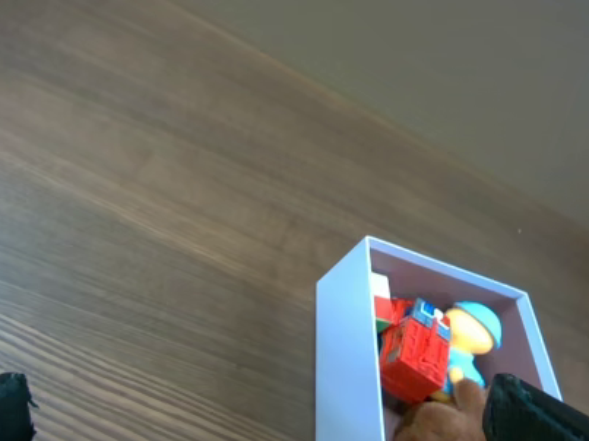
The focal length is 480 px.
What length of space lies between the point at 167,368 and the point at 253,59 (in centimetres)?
46.0

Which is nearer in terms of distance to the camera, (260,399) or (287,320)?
(260,399)

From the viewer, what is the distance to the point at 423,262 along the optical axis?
1.453 ft

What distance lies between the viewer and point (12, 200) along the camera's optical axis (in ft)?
1.245

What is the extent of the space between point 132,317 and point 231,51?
0.421 metres

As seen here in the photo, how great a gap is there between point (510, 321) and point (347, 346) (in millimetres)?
195

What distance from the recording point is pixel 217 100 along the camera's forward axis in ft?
1.898

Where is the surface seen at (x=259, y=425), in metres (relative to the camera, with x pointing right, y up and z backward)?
(-0.028, -0.162, -0.370)

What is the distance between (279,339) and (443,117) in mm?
458

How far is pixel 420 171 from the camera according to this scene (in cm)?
69.0

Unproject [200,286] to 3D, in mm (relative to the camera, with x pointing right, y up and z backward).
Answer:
(-84, -59, -417)

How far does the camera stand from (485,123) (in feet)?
2.352

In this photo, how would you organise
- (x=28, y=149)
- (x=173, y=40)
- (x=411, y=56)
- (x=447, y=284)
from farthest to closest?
1. (x=411, y=56)
2. (x=173, y=40)
3. (x=447, y=284)
4. (x=28, y=149)

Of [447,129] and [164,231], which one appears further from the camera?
[447,129]

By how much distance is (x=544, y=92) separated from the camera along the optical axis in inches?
26.27

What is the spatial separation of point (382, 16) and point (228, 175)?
30.9 centimetres

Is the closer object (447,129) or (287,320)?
(287,320)

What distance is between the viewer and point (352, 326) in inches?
15.34

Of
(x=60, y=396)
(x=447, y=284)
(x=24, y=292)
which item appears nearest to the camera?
(x=60, y=396)

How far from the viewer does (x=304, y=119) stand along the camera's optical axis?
63.7 centimetres

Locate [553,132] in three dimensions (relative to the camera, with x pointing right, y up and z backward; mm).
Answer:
(371, 127, -709)

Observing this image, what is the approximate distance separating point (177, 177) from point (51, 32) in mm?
230

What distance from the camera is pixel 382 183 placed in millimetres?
633
